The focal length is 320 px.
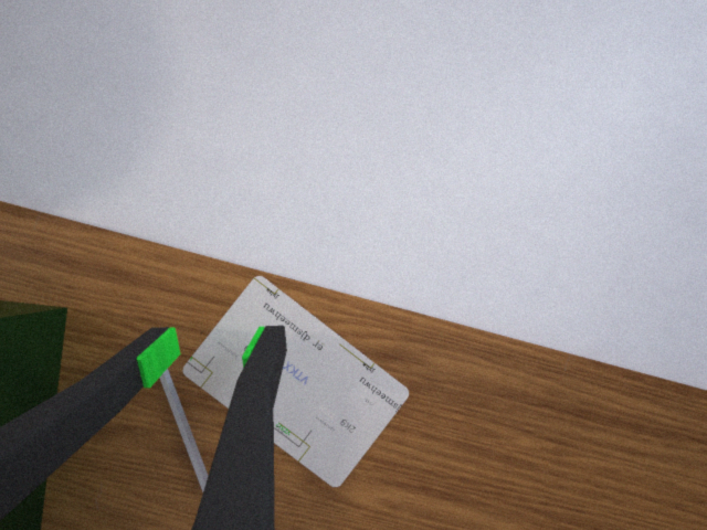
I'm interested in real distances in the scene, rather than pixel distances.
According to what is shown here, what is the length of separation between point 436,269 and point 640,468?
0.13 metres

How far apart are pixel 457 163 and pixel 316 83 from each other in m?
0.07

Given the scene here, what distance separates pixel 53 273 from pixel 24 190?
1.54 inches

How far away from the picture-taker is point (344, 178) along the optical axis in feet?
0.48

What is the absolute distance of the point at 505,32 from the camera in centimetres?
15.0

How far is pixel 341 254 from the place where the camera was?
146 millimetres

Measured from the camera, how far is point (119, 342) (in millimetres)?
139

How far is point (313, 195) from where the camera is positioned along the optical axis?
14.6 cm

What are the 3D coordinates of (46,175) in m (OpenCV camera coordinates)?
(-0.134, -0.039, 0.141)

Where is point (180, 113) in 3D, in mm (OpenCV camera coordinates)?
(-77, -67, 144)

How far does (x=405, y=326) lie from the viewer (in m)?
0.14

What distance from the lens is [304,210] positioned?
14.6 centimetres

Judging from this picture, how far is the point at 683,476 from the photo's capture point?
15.0 centimetres

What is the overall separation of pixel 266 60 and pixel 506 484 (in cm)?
22.0
